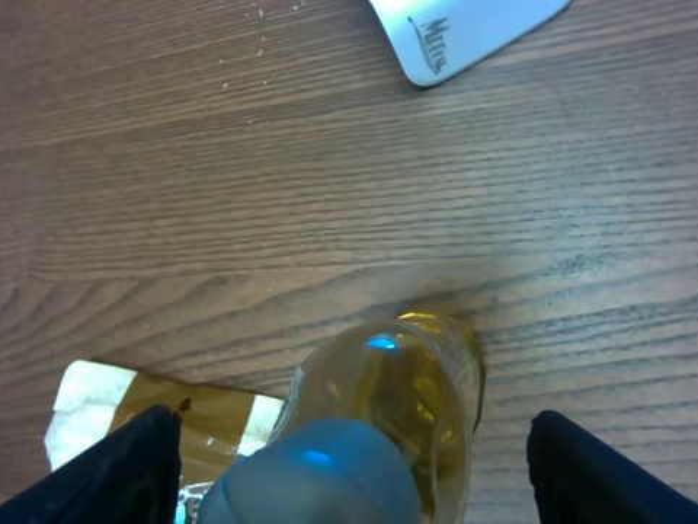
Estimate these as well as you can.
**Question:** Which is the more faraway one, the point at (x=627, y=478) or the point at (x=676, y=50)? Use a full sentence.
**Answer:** Of the two, the point at (x=627, y=478) and the point at (x=676, y=50), the farther is the point at (x=676, y=50).

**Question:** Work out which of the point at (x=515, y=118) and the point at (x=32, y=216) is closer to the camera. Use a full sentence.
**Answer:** Comparing the point at (x=515, y=118) with the point at (x=32, y=216), the nearer to the camera is the point at (x=515, y=118).

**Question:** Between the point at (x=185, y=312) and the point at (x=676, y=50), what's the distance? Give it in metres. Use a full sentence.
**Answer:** A string stretched from the point at (x=185, y=312) to the point at (x=676, y=50) would measure 0.271 meters.

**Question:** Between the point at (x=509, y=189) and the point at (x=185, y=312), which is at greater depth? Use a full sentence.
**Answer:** In this photo, of the point at (x=509, y=189) and the point at (x=185, y=312), the more distant one is the point at (x=185, y=312).

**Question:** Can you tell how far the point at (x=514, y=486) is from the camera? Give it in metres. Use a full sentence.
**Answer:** Looking through the camera, the point at (x=514, y=486) is about 0.204 meters away.

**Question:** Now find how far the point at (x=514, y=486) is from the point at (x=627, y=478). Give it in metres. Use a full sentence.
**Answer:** The point at (x=514, y=486) lies at a distance from the point at (x=627, y=478) of about 0.159 meters.

